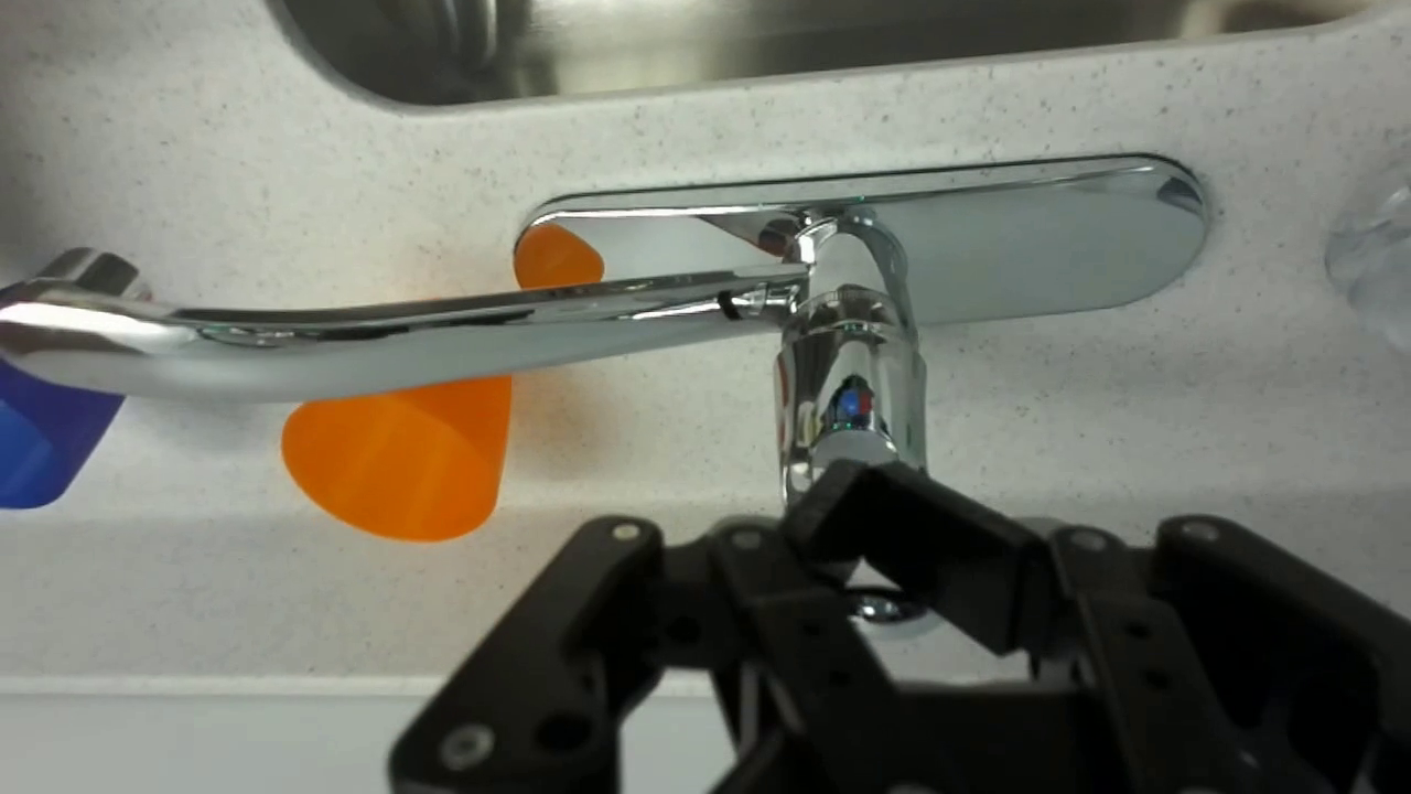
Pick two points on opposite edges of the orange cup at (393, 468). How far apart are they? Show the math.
Physical span ≈ 7.8 cm
Opposite edges: (295, 483), (505, 453)
Span in the image = sqrt((505 - 295)^2 + (483 - 453)^2) = 212 px
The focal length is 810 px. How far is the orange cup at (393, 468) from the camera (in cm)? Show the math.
Distance = focal length * physical span / span in the image = 810 * 7.8 / 212 = 29.8 cm
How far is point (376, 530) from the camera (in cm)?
31.3
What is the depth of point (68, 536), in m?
0.464
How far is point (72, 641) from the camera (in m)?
0.509
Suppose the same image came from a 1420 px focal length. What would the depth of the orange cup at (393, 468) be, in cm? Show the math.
Distance = focal length * physical span / span in the image = 1420 * 7.8 / 212 = 52.2 cm
